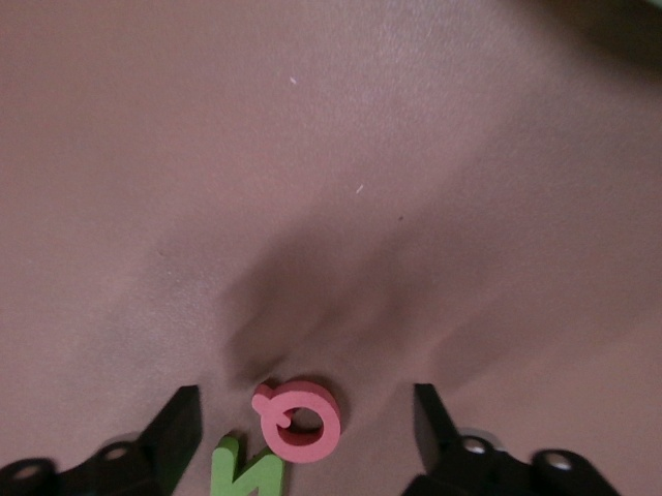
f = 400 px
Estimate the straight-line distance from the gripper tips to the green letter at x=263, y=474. Approx. 39 millimetres
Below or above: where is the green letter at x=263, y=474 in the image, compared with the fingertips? Below
